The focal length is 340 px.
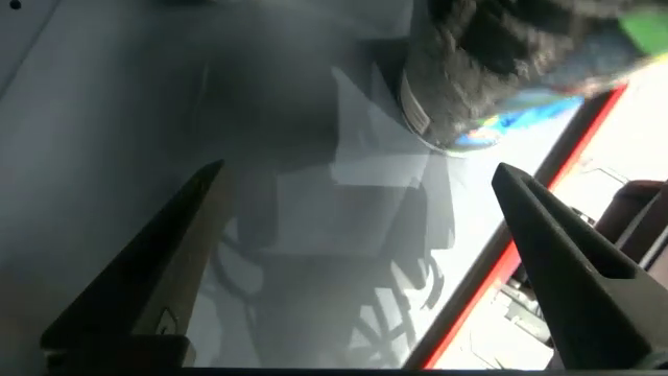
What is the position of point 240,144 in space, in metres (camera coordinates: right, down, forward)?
(-0.053, -0.026, 0.188)

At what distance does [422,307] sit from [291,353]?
0.240 ft

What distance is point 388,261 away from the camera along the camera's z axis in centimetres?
17.7

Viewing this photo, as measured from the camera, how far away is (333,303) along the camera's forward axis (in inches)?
7.07

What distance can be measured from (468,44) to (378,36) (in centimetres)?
11.3

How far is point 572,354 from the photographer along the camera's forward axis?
0.084 meters

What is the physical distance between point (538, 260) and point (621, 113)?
12.5 centimetres

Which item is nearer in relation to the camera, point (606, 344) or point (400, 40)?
point (606, 344)

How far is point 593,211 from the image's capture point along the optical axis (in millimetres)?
172

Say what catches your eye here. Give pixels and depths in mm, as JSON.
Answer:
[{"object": "red rail", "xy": [496, 277], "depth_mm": 172}]

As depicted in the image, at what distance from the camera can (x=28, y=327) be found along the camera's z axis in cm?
20.0

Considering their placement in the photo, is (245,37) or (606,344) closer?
(606,344)

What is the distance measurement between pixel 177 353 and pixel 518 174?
0.359ft

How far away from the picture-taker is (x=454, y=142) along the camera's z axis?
0.149 meters

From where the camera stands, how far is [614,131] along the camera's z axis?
172 mm

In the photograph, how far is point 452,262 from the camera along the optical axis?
0.571ft

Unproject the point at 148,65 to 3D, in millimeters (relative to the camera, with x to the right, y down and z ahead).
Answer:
(-109, -73, 195)
